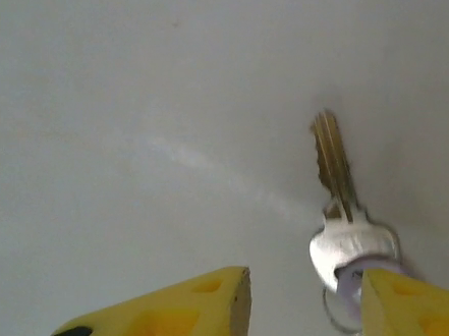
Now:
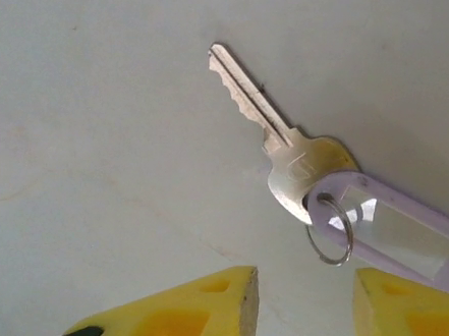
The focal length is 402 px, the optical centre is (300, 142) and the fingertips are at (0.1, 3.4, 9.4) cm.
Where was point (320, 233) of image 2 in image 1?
[339, 300]
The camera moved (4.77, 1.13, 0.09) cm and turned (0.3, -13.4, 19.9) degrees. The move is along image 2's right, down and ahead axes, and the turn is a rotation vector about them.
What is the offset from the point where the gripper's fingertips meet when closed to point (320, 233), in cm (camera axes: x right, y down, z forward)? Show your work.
In image 1: (339, 300)
Lens distortion: small
Corrected for the turn = (339, 300) rotated by (-0.3, 13.4, -19.9) degrees = (493, 272)
Shift in x = 493 − 320 = 173 px
Pixels from centre = 493 − 300 = 193 px
Depth = (focal length × move right − pixels from centre × move ahead) ÷ shift = (402 × 4.77 − 193 × 0.09) ÷ 173 = (1917.54 − 17.37) ÷ 173 = 1900.17 ÷ 173 = 11.0 cm
Right of the camera = (x − centre x) × depth ÷ focal length = (320 − 300) × 11.0 ÷ 402 = 0.5 cm
Down from the camera = (y − centre y) × depth ÷ focal length = (233 − 142) × 11.0 ÷ 402 = 2.5 cm
Offset = (right, down, depth) − fingertips = (0.5, 2.5, 11.0) − (0.1, 3.4, 9.4) = (0.4, -0.9, 1.6) cm
Would closing now pinch that exact spot? no
